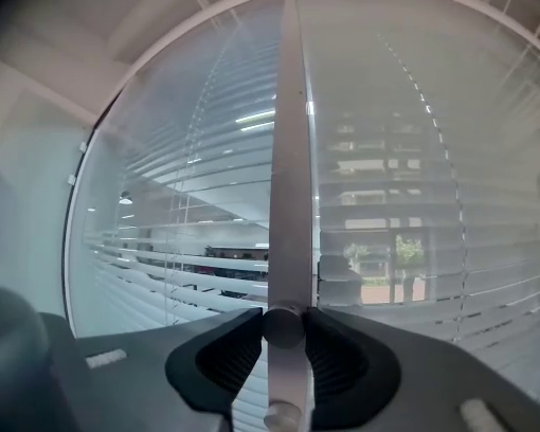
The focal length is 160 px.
Estimate how far from the lens the point at <201, 327> is. Give it in centimeters. Tell me briefly.
5.8 cm, roughly.
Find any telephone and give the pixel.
I can't tell, because I don't see any telephone.
Is there a small round grey metal knob in view? Write 1 for yes and 0 for no.
1
